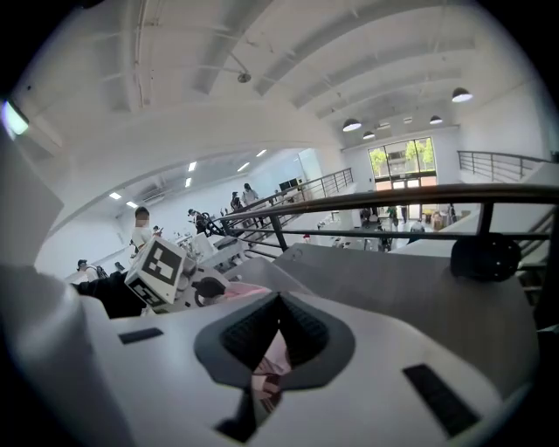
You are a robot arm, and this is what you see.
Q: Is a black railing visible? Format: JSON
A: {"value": true}
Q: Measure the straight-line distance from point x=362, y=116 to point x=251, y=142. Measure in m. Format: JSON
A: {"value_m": 5.18}
